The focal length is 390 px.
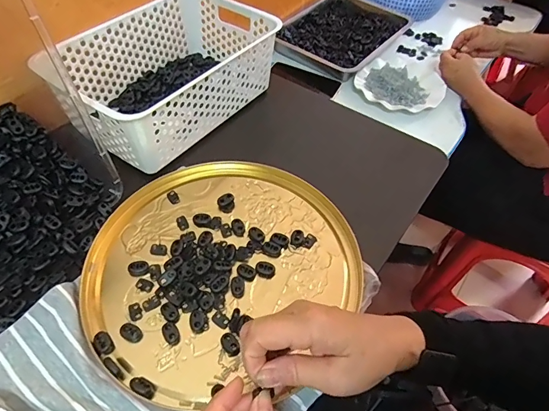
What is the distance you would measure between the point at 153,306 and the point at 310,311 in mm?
198

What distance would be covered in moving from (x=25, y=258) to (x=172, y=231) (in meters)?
0.159

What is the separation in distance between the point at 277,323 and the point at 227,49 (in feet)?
1.803

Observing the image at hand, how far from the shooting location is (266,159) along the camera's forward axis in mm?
728

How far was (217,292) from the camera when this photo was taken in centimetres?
42.2

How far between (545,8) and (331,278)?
1.193 meters

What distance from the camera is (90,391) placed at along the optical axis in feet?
1.181

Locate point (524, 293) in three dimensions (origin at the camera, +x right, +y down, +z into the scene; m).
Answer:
(0.809, 0.283, 1.290)

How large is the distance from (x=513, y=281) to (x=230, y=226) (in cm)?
118.3

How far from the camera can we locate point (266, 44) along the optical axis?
58.5cm

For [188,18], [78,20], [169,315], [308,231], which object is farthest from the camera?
[188,18]

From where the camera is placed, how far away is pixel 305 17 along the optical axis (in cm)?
100.9

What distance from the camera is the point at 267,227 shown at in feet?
1.563

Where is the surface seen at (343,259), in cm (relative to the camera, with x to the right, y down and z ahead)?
(7.9, 6.3, 45.6)

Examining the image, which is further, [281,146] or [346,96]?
[346,96]

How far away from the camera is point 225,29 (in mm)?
667

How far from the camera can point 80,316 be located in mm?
397

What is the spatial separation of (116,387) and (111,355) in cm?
3.2

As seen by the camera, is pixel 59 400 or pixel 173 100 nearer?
pixel 59 400

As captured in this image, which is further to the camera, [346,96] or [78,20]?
[346,96]

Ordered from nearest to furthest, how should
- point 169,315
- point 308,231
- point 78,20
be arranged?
point 169,315 < point 308,231 < point 78,20

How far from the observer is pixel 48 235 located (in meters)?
0.442

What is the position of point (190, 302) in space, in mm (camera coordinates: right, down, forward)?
(-87, 101, 412)
